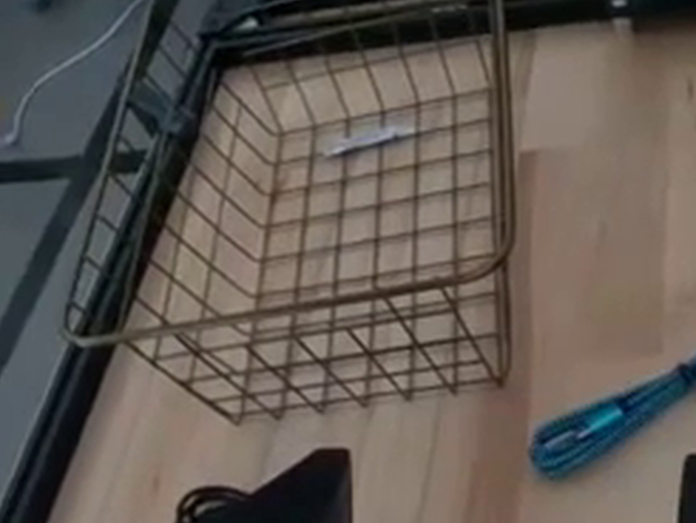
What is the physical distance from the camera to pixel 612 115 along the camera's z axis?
0.578m

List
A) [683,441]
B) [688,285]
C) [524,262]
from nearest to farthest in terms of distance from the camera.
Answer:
[683,441] < [688,285] < [524,262]

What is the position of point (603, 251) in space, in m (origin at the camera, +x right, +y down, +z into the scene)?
(0.147, -0.006, 0.516)

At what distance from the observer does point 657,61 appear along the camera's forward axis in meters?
0.592

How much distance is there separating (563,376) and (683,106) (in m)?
0.202

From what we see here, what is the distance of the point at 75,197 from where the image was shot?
2.276 m

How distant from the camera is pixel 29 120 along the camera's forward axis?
256.5 cm

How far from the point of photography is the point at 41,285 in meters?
2.113

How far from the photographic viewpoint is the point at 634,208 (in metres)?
0.525

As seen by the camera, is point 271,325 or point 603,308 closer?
point 603,308

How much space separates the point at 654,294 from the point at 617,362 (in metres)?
0.047

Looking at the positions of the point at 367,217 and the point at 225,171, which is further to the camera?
the point at 225,171

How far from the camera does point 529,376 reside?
1.584 feet

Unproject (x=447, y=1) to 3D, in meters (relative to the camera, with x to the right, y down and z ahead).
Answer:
(0.075, -0.190, 0.689)

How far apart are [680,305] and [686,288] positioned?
0.46 inches

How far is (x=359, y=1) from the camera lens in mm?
734

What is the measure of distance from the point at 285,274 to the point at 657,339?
0.241m

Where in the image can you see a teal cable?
(677,373)
